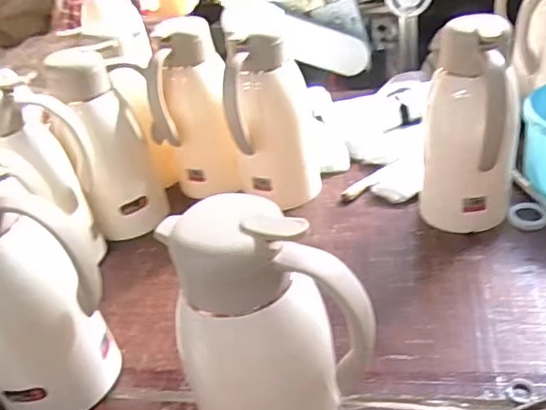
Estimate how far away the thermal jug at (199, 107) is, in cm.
85.9
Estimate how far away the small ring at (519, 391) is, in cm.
57.0
